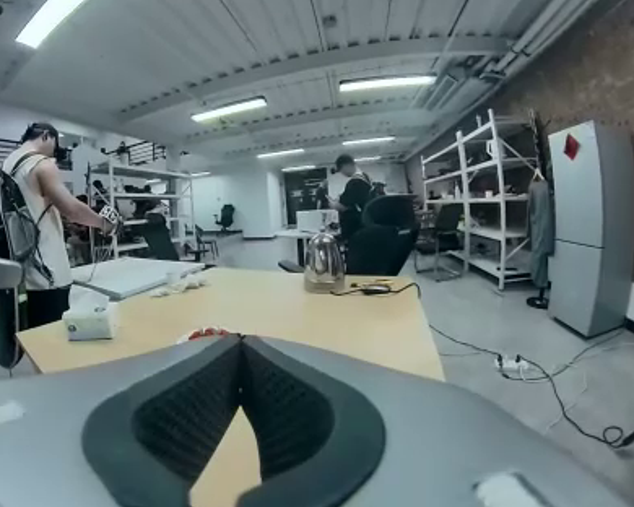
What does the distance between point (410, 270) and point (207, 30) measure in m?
3.970

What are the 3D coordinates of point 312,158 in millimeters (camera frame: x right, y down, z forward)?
(-26, -1968, 4932)

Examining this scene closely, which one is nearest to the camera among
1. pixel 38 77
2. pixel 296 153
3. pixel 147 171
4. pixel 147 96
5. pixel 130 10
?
pixel 130 10

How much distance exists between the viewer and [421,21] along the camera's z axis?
1.892 metres

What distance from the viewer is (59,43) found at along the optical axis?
2.956 ft

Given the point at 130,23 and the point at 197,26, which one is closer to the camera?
the point at 130,23

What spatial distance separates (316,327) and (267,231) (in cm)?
461.7

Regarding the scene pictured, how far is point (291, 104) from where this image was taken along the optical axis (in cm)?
369.3

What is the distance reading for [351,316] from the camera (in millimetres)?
725

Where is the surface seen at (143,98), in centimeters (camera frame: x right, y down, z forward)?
(-233.5, -217.9, 242.3)

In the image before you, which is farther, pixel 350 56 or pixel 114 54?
pixel 350 56

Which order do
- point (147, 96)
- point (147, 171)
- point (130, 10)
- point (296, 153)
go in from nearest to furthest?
1. point (130, 10)
2. point (147, 96)
3. point (147, 171)
4. point (296, 153)

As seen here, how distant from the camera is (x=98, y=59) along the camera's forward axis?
1.364 meters

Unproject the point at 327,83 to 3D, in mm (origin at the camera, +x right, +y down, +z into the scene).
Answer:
(273, -2416, 3108)

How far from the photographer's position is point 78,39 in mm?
1001

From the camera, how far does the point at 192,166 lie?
473.4 centimetres

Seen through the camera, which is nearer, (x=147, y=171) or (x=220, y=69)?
(x=220, y=69)

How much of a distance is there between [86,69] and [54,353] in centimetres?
308.5

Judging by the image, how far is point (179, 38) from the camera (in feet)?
5.100

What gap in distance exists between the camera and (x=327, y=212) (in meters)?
2.821

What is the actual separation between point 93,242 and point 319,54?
3939 millimetres

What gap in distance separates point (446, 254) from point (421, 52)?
3.313m

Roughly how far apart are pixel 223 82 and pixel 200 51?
1.993ft
